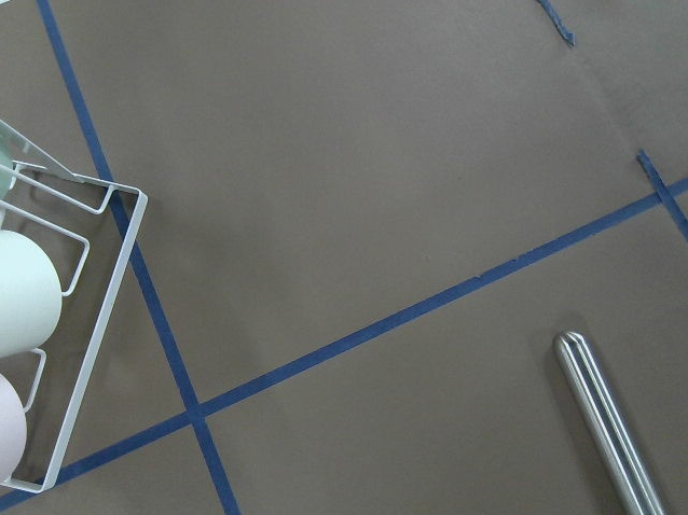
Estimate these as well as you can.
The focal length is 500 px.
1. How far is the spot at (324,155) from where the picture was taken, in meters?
Approx. 0.407 m
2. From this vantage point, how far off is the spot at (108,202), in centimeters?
Approx. 39.9 cm
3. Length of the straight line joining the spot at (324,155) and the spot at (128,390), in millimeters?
Approx. 233 mm
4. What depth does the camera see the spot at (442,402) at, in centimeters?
Approx. 36.3 cm
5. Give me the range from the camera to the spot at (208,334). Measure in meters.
Approx. 0.376 m
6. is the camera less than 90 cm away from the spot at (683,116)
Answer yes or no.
Yes
